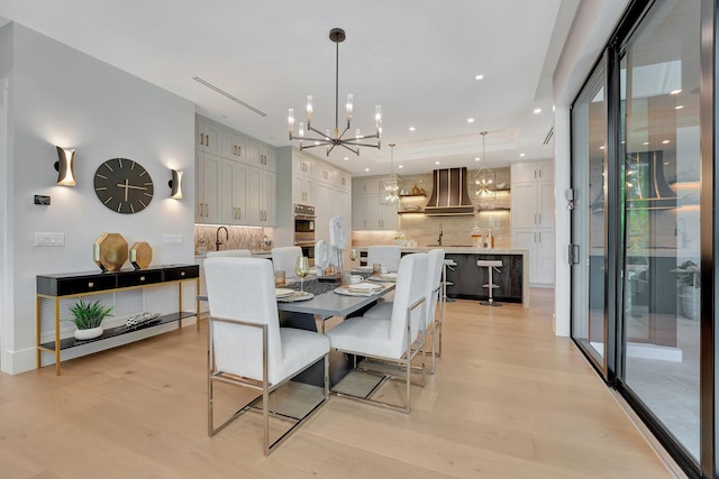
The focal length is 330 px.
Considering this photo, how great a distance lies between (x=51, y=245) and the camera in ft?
9.56

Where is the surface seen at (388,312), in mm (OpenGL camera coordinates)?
(246, -628, -2834)

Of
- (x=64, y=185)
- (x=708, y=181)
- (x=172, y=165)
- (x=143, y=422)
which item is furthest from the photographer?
(x=172, y=165)

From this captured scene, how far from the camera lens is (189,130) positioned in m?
4.19

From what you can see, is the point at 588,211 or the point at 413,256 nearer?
the point at 413,256

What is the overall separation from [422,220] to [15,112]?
7.51 m

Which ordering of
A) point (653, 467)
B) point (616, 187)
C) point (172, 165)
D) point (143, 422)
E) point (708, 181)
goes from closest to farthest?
point (708, 181), point (653, 467), point (143, 422), point (616, 187), point (172, 165)

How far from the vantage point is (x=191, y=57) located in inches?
125

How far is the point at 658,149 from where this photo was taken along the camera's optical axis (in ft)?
6.60

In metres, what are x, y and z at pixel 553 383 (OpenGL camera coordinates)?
(1.48, -1.10, -2.52)

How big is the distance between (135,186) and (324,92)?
2371 mm

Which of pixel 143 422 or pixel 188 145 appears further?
pixel 188 145

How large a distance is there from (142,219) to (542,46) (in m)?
4.42

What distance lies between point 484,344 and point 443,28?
300cm

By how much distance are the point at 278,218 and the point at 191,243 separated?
2195mm

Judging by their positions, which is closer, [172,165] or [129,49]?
[129,49]

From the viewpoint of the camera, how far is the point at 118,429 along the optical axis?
1926 mm

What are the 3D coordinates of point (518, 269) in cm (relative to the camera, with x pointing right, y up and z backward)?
(263, -50, -546)

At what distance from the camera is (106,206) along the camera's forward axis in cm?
333

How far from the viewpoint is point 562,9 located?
259cm

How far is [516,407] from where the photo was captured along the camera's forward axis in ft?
7.05

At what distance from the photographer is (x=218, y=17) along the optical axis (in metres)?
2.60

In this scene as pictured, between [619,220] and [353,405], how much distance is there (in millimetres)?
2237
